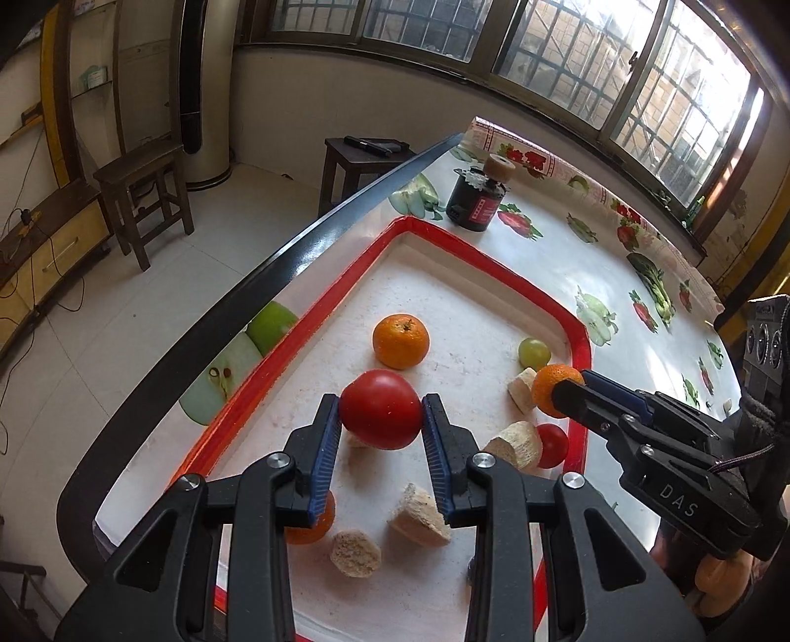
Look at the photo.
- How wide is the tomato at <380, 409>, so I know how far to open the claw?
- Approximately 3.0 cm.
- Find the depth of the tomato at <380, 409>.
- Approximately 10.9 cm.
